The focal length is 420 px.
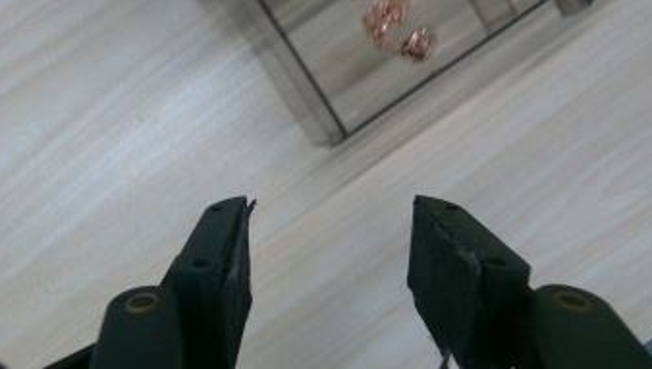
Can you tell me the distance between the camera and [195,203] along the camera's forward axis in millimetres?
171

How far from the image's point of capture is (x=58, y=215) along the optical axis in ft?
0.54

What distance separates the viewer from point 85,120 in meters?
0.17

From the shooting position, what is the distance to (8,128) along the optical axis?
0.533 feet

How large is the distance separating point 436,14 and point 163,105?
0.402ft

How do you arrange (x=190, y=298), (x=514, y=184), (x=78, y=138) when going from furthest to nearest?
(x=514, y=184)
(x=78, y=138)
(x=190, y=298)

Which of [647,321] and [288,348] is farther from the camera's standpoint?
[647,321]

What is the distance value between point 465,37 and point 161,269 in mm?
163

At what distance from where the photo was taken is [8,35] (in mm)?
164

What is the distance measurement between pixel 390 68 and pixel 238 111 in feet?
0.22

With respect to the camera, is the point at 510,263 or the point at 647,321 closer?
the point at 510,263

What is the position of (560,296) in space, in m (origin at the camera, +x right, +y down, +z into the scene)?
(0.038, 0.019, 0.071)

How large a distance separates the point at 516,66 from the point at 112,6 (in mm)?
173

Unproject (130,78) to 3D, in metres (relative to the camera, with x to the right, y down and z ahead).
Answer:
(-0.081, -0.044, 0.169)

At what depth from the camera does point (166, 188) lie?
0.17m

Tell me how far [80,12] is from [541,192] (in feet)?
0.69

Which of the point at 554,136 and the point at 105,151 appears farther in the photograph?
the point at 554,136

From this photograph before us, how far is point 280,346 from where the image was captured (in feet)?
0.57

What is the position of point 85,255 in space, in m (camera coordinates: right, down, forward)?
(-0.099, 0.030, 0.165)

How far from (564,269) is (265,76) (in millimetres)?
156

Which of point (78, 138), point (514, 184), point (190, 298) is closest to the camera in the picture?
point (190, 298)

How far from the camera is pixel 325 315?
0.18m

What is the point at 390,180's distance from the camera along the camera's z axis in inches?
7.16
